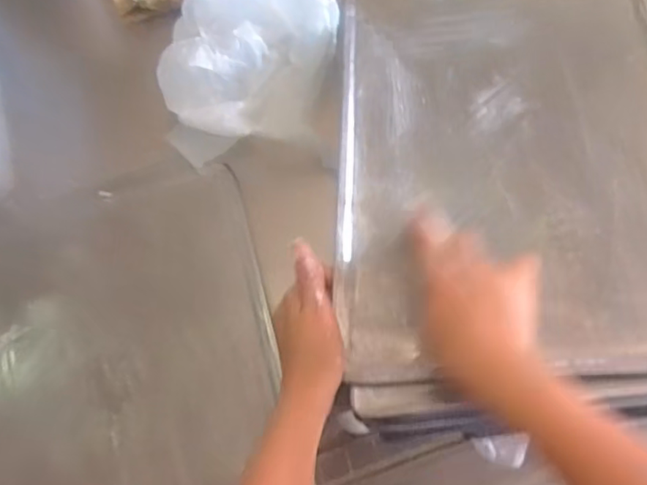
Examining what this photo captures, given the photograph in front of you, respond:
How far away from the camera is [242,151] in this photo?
0.640 m

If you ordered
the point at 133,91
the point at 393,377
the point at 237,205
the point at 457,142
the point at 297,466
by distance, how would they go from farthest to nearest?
the point at 133,91 → the point at 237,205 → the point at 457,142 → the point at 393,377 → the point at 297,466

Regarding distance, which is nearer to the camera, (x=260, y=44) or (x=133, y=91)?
(x=260, y=44)

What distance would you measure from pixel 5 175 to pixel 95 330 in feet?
0.666

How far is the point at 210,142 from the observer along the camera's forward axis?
0.644 meters

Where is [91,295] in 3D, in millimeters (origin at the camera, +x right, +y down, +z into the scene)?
(-210, 47, 579)

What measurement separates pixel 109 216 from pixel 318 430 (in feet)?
1.087

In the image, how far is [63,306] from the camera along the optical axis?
0.576 meters

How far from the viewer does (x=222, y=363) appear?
521 millimetres

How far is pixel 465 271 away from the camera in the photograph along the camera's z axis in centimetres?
39.8

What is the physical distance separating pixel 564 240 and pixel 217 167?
361 mm

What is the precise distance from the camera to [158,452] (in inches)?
19.67

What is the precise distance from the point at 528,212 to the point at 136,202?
387 millimetres

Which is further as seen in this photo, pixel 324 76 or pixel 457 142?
pixel 324 76

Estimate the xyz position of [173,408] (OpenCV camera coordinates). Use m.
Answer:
(-0.120, 0.135, 0.510)

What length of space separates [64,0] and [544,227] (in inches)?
28.98

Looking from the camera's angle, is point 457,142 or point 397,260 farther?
point 457,142

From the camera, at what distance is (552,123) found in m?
0.533

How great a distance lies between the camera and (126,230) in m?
0.609

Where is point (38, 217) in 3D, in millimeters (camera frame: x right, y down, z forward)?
(-277, -26, 623)

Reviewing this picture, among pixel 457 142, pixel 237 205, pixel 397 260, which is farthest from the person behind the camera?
pixel 237 205

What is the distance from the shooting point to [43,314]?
57.6 centimetres

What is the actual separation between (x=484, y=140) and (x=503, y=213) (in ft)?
0.278
